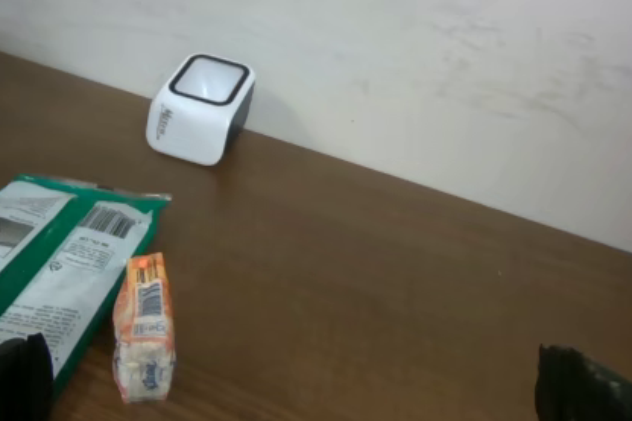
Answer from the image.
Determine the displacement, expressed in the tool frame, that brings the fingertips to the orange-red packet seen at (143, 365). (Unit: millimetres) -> 75 mm to the left, 122 mm down and 127 mm forward
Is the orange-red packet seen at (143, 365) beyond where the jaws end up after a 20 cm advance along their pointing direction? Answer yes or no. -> no
